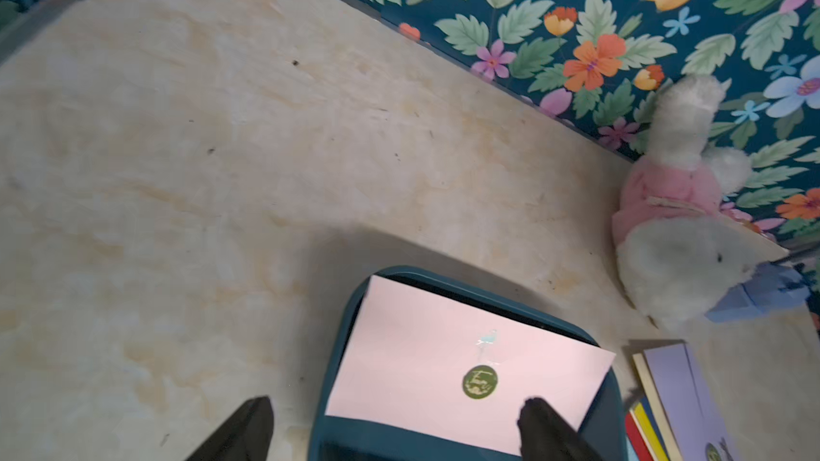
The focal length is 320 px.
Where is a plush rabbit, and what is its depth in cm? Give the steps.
Position in the image: (678, 220)
Endpoints: (651, 120), (717, 303)
Size in pixels = √((717 − 651)² + (303 − 120)²) = 195 px
Actual size ≈ 22.6 cm
Distance = focal length × actual size ÷ size in pixels = 320 × 22.6 ÷ 195 = 37.1 cm
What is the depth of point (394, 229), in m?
0.33
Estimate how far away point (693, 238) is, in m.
0.34
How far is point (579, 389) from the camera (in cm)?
26.1
